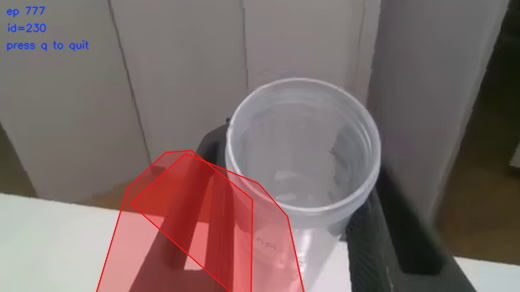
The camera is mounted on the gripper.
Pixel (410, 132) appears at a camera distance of 111.1 centimeters.
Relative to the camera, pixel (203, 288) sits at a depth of 7.3 centimeters.
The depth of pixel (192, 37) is 118.6 centimeters.
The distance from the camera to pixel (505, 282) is 38.4 centimeters.
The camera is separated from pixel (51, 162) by 137.8 centimeters.
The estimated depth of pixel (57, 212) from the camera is 46.6 centimeters.
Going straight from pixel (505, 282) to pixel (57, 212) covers 47.1 centimeters.
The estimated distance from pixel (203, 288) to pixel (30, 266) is 41.5 centimeters.
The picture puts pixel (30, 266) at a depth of 41.0 centimeters.
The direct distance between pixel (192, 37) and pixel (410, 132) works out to 65.6 centimeters.
